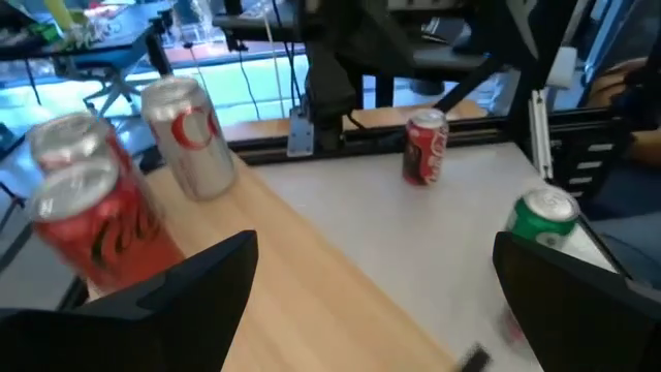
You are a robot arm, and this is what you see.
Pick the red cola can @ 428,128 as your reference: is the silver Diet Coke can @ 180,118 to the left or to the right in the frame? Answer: Left
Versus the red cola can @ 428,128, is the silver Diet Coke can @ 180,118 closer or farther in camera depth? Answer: Closer
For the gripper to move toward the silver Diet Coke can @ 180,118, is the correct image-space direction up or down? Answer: Up
